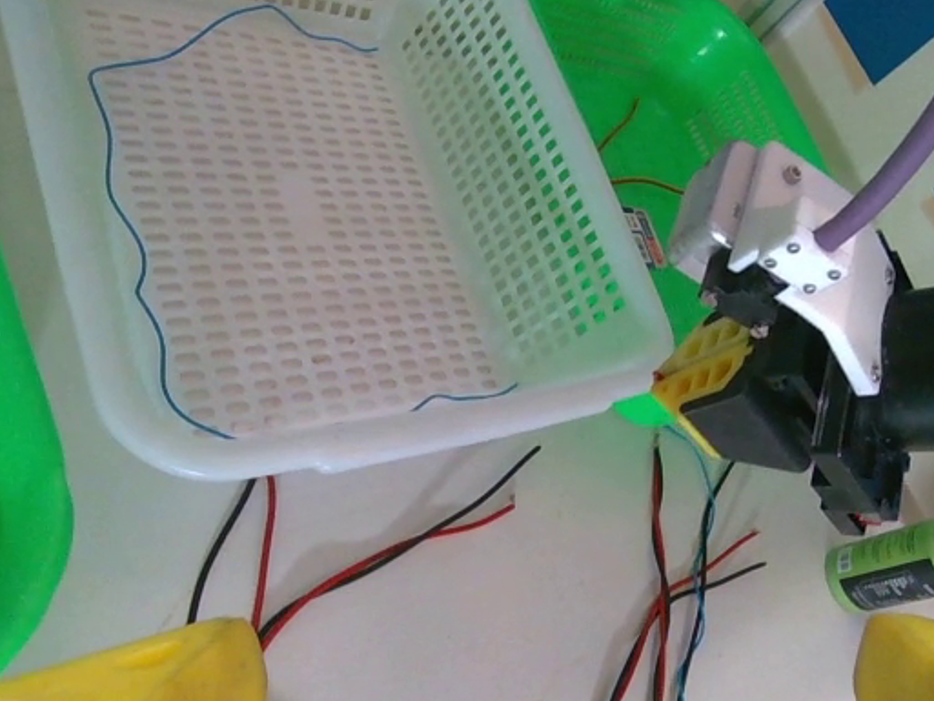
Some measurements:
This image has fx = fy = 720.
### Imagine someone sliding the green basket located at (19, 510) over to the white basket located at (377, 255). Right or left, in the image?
Right.

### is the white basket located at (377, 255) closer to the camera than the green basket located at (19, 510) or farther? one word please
Farther.

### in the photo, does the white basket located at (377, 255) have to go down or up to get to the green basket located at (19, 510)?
Down.

